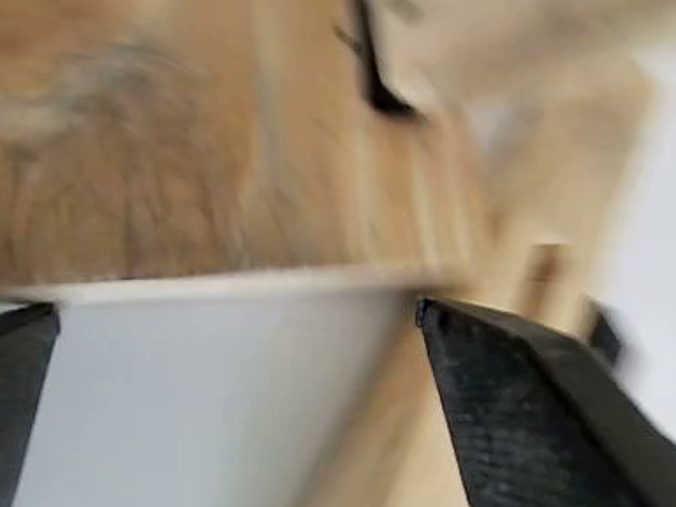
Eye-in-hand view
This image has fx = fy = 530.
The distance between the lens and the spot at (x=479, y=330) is 8.4cm.
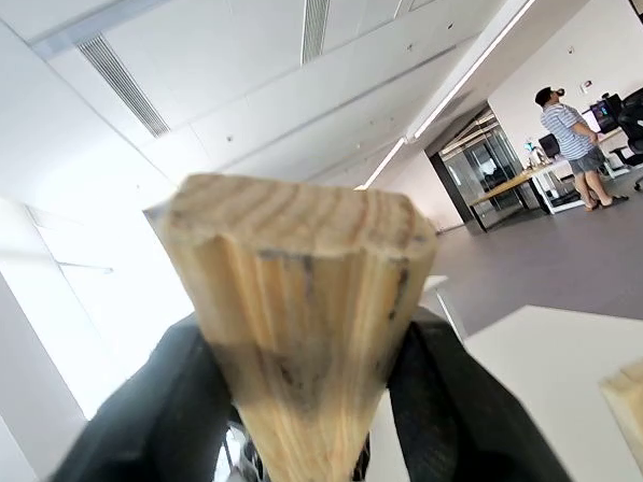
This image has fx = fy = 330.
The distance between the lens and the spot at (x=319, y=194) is 7.1cm.
